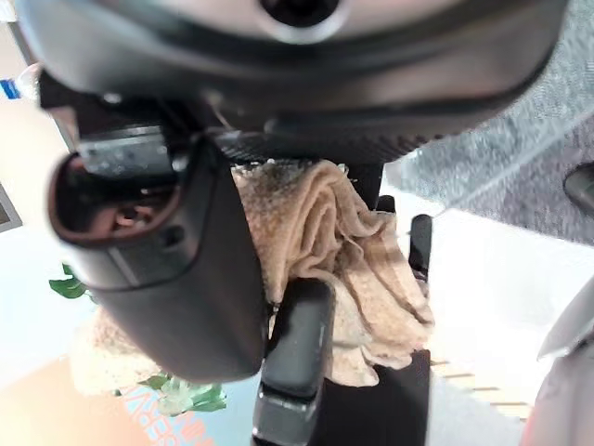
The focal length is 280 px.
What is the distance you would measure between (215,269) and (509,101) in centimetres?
6.9

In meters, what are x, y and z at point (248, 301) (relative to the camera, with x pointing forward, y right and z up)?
(0.080, -0.013, -0.020)

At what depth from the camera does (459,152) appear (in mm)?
529

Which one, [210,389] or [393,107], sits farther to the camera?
[210,389]

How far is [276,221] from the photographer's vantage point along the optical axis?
0.277 feet

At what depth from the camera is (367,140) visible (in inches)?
2.61

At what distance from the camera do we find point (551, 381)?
0.21 meters

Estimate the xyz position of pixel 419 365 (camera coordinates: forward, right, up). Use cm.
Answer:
(16.2, 7.1, -7.6)

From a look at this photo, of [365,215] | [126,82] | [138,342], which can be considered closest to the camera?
[126,82]

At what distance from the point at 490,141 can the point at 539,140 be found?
67 millimetres

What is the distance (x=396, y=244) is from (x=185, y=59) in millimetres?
101

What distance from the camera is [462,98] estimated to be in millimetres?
52

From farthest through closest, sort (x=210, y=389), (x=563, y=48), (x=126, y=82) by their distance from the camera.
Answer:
(x=210, y=389) > (x=563, y=48) > (x=126, y=82)

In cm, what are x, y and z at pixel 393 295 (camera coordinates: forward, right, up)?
(12.1, 4.3, -2.7)

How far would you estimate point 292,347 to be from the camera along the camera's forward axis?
97 mm

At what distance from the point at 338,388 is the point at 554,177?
1.717 ft

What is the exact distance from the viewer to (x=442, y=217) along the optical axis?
24.18 inches

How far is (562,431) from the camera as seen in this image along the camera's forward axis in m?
0.18

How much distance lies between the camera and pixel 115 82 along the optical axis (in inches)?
1.83

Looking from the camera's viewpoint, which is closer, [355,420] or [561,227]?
[355,420]

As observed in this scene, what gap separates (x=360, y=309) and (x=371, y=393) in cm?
6.0

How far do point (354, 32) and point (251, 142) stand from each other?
0.108 ft
